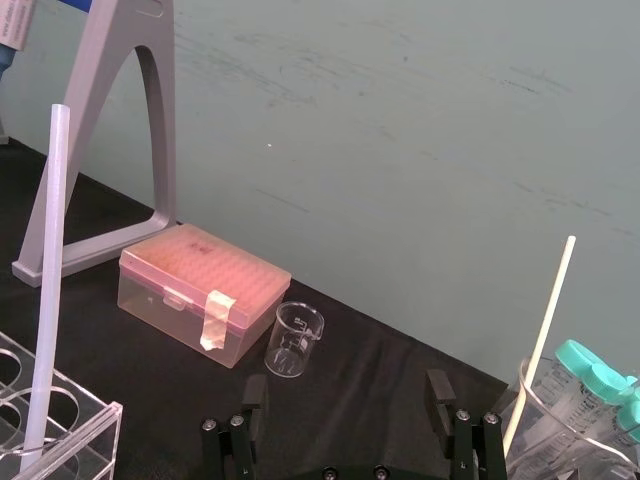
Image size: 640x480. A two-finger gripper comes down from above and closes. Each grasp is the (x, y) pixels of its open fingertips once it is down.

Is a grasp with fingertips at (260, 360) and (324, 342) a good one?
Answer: Yes

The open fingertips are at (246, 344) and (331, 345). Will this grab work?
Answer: No

